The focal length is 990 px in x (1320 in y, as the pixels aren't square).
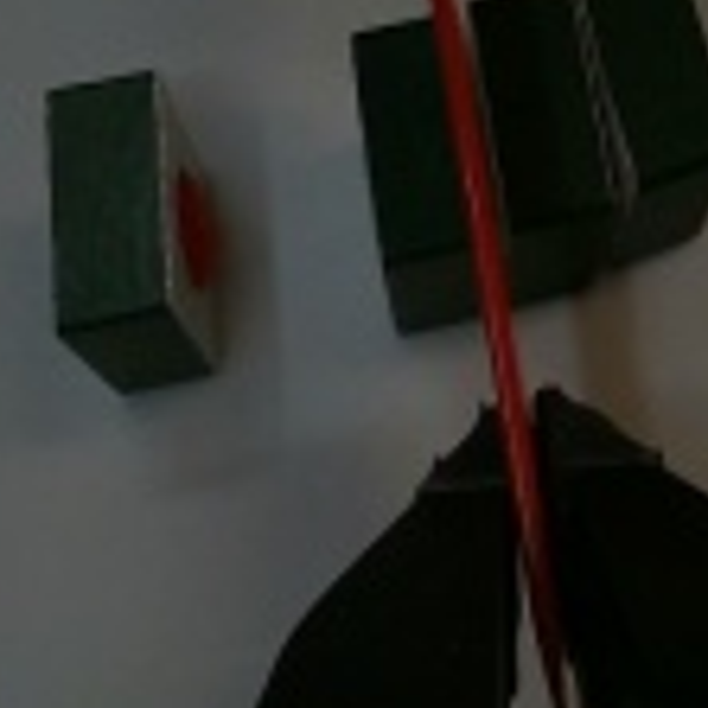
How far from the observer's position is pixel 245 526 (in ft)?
0.632

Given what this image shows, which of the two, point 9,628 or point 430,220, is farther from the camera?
point 9,628

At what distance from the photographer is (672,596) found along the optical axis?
0.085m

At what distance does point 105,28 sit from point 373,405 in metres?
0.089

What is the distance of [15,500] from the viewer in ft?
0.662

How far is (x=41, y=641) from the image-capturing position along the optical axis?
19.4 centimetres

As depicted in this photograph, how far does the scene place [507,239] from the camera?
163 millimetres

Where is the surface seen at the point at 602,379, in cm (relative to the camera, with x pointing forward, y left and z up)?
(18.7, -4.8, -0.4)

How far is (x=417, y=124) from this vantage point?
16.7 cm

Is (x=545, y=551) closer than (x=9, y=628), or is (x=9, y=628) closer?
(x=545, y=551)

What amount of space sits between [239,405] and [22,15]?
0.086 meters

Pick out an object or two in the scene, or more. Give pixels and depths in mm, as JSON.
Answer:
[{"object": "separate block", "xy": [137, 220], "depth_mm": 173}, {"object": "dark green toy sushi roll", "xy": [602, 118], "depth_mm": 162}]

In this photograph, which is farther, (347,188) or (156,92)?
(347,188)

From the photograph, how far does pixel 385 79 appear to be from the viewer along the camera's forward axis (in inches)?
6.67

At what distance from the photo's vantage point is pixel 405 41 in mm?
170

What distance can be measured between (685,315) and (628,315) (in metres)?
0.011

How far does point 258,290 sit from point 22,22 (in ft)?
0.241

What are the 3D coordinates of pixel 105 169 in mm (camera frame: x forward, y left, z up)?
(176, 42, 24)
